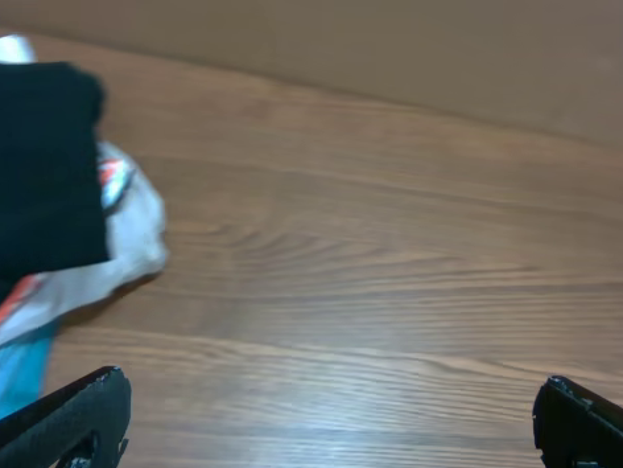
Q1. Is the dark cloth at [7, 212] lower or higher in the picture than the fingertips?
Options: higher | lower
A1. higher

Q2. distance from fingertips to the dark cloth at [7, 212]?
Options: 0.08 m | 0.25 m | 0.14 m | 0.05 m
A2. 0.25 m

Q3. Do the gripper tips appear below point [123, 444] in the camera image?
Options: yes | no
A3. no

